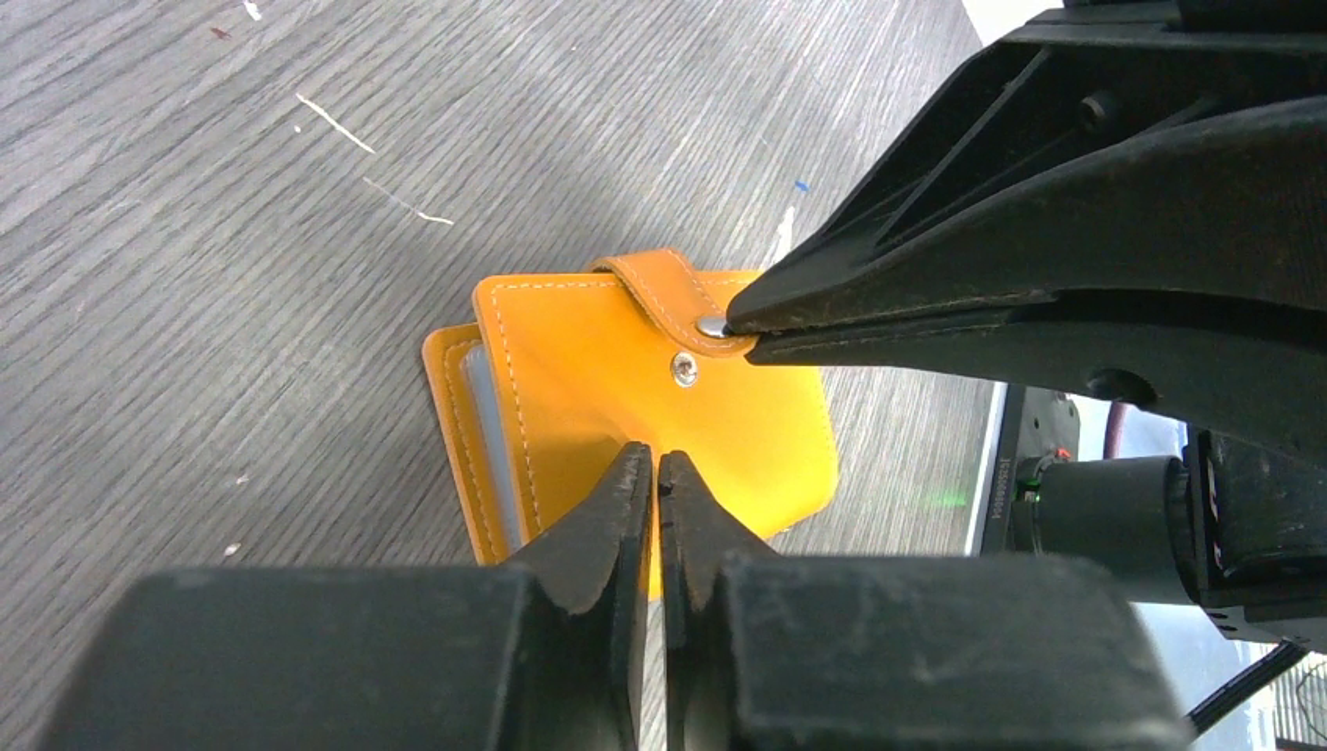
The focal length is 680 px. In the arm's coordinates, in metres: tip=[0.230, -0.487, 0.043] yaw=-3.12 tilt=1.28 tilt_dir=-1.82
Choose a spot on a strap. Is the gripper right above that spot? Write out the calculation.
Strap: pixel (661, 280)
Spot straight below the gripper: (651, 460)
Gap right in the image ≈ 0.002 m
Gap up in the image ≈ 0.044 m
Image right, in the arm's axes = (cos(yaw), sin(yaw)) = (cos(-3.12), sin(-3.12)) = (-1.000, -0.022)
Image up, in the arm's axes = (-sin(yaw), cos(yaw)) = (0.022, -1.000)
Move = gap right · image right + gap up · image up = 0.002 · (-1.000, -0.022) + 0.044 · (0.022, -1.000) = (-0.001, -0.044) m
New position = tip + move = (0.230, -0.487) + (-0.001, -0.044) = (0.229, -0.531) m
Distance to move = √((-0.001)² + (-0.044)²) = 0.044 m
Lined up (within 0.02 m)? 0.044 ≥ 0.02, so no
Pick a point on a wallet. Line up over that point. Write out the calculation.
Wallet: pixel (596, 363)
Spot straight below the gripper: (651, 460)
Gap right in the image ≈ -0.015 m
Gap up in the image ≈ 0.020 m
Image right, in the arm's axes = (cos(yaw), sin(yaw)) = (cos(-3.12), sin(-3.12)) = (-1.000, -0.022)
Image up, in the arm's axes = (-sin(yaw), cos(yaw)) = (0.022, -1.000)
Move = gap right · image right + gap up · image up = -0.015 · (-1.000, -0.022) + 0.020 · (0.022, -1.000) = (0.015, -0.020) m
New position = tip + move = (0.230, -0.487) + (0.015, -0.020) = (0.245, -0.507) m
Distance to move = √(0.015² + (-0.020)²) = 0.025 m
Already lined up (within 0.02 m)? 0.025 ≥ 0.02, so no
